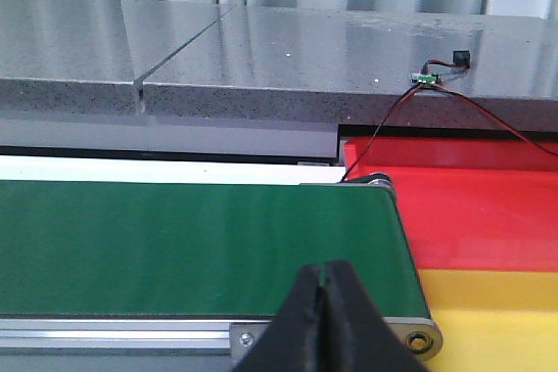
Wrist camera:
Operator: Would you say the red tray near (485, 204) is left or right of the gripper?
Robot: Right
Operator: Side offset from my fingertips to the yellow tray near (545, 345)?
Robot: Right by 15 cm
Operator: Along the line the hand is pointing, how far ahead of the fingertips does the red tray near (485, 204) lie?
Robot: Approx. 38 cm
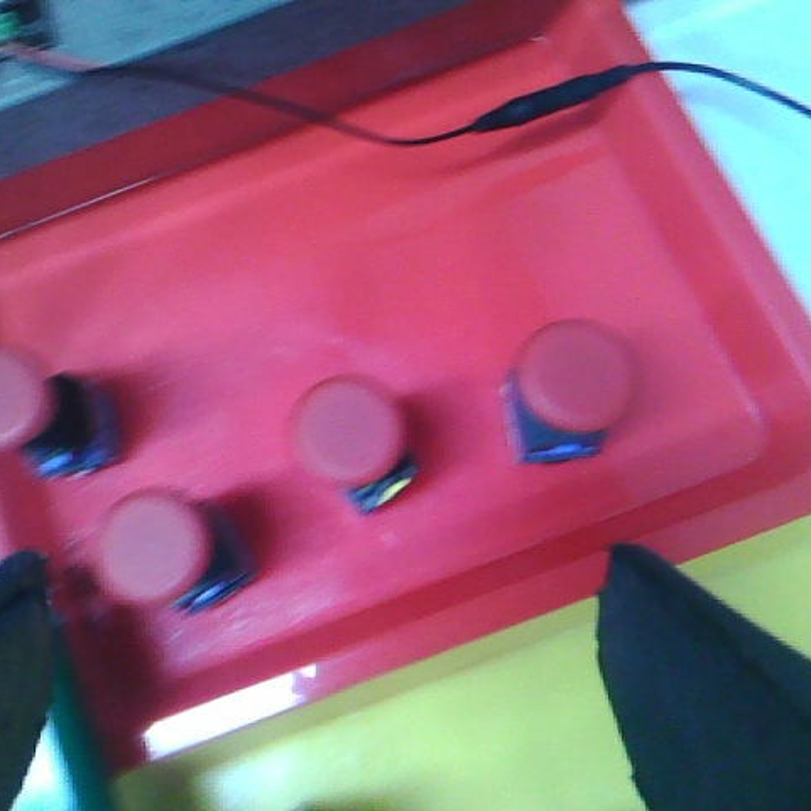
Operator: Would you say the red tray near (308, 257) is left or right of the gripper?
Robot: Left
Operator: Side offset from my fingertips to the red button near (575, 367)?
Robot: Right by 8 cm
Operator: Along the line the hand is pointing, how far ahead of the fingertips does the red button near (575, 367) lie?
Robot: Approx. 16 cm
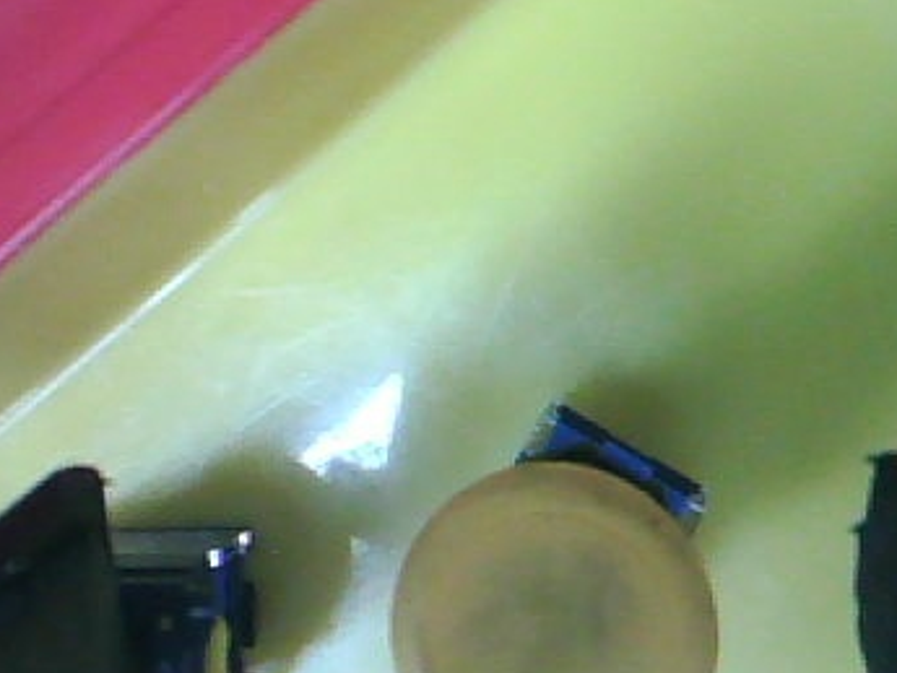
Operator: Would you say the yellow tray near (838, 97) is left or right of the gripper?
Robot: Right
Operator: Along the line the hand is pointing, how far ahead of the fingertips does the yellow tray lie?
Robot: Approx. 12 cm
